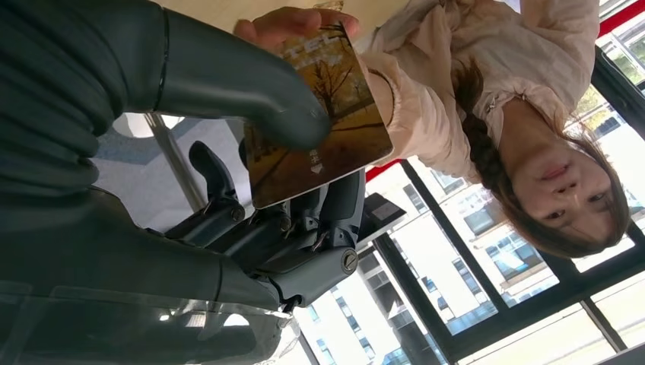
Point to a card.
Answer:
[351, 135]

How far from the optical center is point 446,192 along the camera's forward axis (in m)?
3.81

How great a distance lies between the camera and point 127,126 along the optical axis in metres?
1.58

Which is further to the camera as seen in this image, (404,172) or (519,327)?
(404,172)

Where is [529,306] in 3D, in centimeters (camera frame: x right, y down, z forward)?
(205.7, 118.2, 321.8)

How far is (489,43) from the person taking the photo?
28.46 inches

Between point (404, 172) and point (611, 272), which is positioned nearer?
point (611, 272)

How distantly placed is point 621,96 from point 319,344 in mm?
4291

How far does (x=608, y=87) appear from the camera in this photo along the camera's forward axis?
345.1 centimetres

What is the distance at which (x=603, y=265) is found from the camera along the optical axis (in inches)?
121.22

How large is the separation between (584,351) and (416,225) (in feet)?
6.28

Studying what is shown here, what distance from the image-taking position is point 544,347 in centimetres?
313.6

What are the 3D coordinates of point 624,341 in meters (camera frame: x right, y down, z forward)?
(2.735, 1.398, 2.937)

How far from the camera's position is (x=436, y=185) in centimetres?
385.3

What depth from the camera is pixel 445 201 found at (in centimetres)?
379.6

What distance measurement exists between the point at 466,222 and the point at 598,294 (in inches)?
52.06

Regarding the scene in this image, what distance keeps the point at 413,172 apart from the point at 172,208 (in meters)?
2.72
